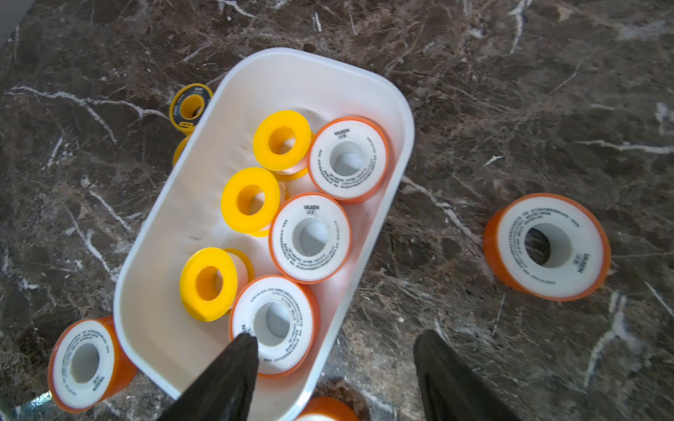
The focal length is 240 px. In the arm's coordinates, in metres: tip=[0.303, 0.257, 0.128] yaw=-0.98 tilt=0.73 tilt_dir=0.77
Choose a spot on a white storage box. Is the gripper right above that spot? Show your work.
White storage box: pixel (279, 79)
Where the gripper would land: (357, 306)
Offset right in the picture ~ -0.065 m
Offset up in the picture ~ 0.183 m
Picture right, in the arm's axes = (cos(yaw), sin(yaw)) = (cos(-0.98), sin(-0.98)) = (0.557, -0.830)
Picture up, in the arm's axes = (-sin(yaw), cos(yaw)) = (0.830, 0.557)
Move = offset right * picture right + offset up * picture up = -0.065 * (0.557, -0.830) + 0.183 * (0.830, 0.557) = (0.116, 0.156) m
Goal = tip + move = (0.303, 0.257) + (0.116, 0.156) = (0.419, 0.413) m
Length of the move = sqrt(0.116**2 + 0.156**2) = 0.194 m
Lined up (within 0.02 m)? 0.194 >= 0.02, so no
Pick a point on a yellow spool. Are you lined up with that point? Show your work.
Yellow spool: pixel (284, 126)
Where the gripper would land: (357, 306)
Offset right in the picture ~ -0.064 m
Offset up in the picture ~ 0.150 m
Picture right, in the arm's axes = (cos(yaw), sin(yaw)) = (cos(-0.98), sin(-0.98)) = (0.557, -0.830)
Picture up, in the arm's axes = (-sin(yaw), cos(yaw)) = (0.830, 0.557)
Move = offset right * picture right + offset up * picture up = -0.064 * (0.557, -0.830) + 0.150 * (0.830, 0.557) = (0.089, 0.137) m
Goal = tip + move = (0.303, 0.257) + (0.089, 0.137) = (0.392, 0.394) m
Length of the move = sqrt(0.089**2 + 0.137**2) = 0.163 m
Lined up (within 0.02 m)? 0.163 >= 0.02, so no
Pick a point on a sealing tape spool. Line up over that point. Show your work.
Sealing tape spool: pixel (572, 274)
Where the gripper would land: (357, 306)
Offset right in the picture ~ 0.153 m
Offset up in the picture ~ 0.026 m
Picture right, in the arm's axes = (cos(yaw), sin(yaw)) = (cos(-0.98), sin(-0.98)) = (0.557, -0.830)
Picture up, in the arm's axes = (-sin(yaw), cos(yaw)) = (0.830, 0.557)
Move = offset right * picture right + offset up * picture up = 0.153 * (0.557, -0.830) + 0.026 * (0.830, 0.557) = (0.107, -0.113) m
Goal = tip + move = (0.303, 0.257) + (0.107, -0.113) = (0.410, 0.144) m
Length of the move = sqrt(0.107**2 + (-0.113)**2) = 0.156 m
Already lined up (within 0.02 m)? 0.156 >= 0.02, so no
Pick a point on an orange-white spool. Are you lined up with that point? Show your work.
Orange-white spool: pixel (319, 405)
Where the gripper would land: (357, 306)
Offset right in the picture ~ -0.030 m
Offset up in the picture ~ -0.068 m
Picture right, in the arm's axes = (cos(yaw), sin(yaw)) = (cos(-0.98), sin(-0.98)) = (0.557, -0.830)
Picture up, in the arm's axes = (-sin(yaw), cos(yaw)) = (0.830, 0.557)
Move = offset right * picture right + offset up * picture up = -0.030 * (0.557, -0.830) + (-0.068) * (0.830, 0.557) = (-0.073, -0.013) m
Goal = tip + move = (0.303, 0.257) + (-0.073, -0.013) = (0.230, 0.244) m
Length of the move = sqrt((-0.073)**2 + (-0.013)**2) = 0.074 m
Lined up (within 0.02 m)? 0.074 >= 0.02, so no
